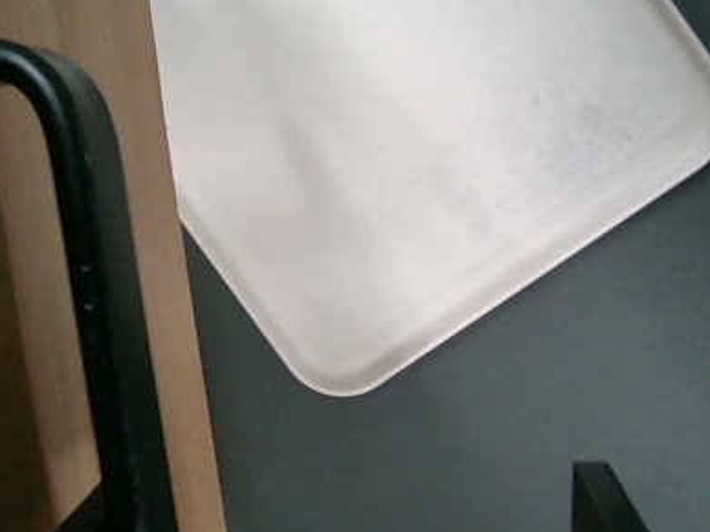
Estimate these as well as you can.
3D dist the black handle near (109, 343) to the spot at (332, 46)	28.0 cm
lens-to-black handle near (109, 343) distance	12.2 cm
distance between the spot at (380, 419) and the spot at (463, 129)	16.7 cm
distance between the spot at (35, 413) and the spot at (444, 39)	27.6 cm
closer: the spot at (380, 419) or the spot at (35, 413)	the spot at (35, 413)
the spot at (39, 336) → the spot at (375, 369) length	25.5 cm
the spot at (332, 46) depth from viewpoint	36.9 cm
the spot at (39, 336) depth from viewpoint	15.7 cm
